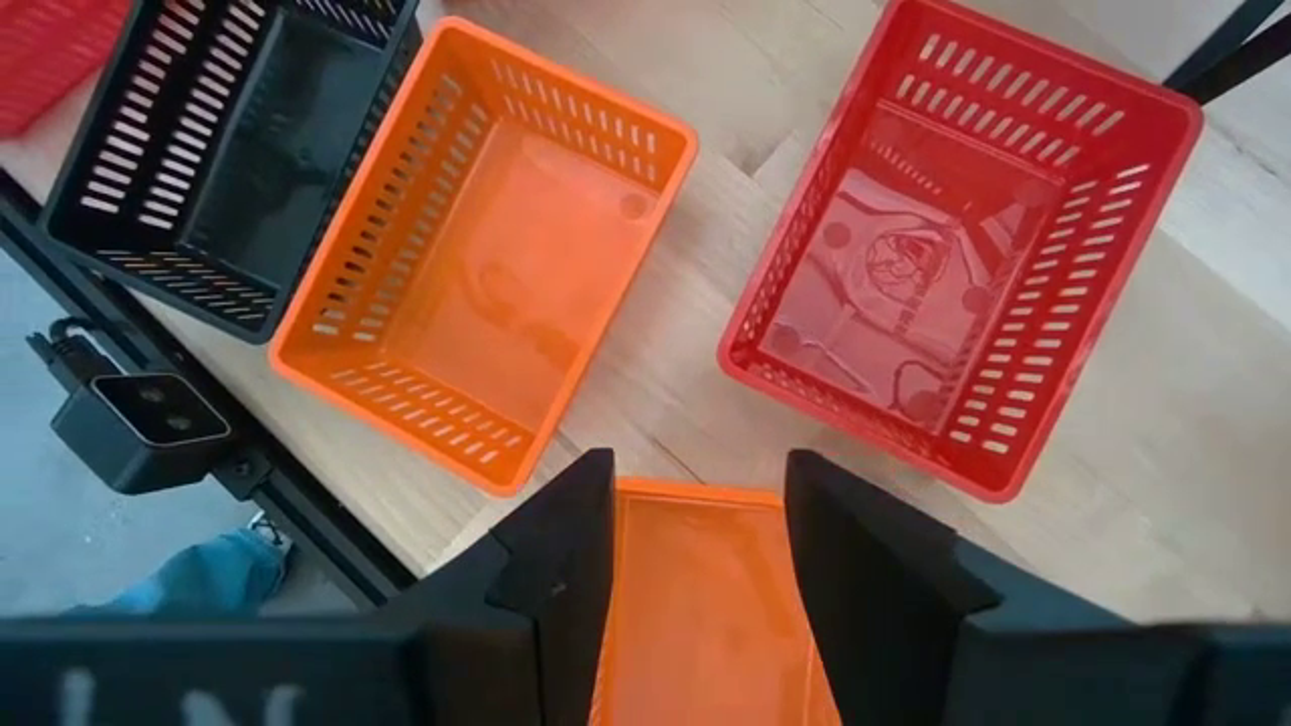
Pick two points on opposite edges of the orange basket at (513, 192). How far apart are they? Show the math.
True size: about 15.1 cm
Edges: (387, 432), (574, 72)
Apparent size = sqrt((574 - 387)^2 + (432 - 72)^2) = 406 px
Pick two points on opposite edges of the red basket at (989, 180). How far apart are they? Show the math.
True size: about 11.4 cm
Edges: (807, 163), (1110, 311)
Apparent size = sqrt((1110 - 807)^2 + (311 - 163)^2) = 337 px
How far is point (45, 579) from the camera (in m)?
1.20
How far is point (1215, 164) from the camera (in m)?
0.27
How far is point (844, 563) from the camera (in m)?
0.08
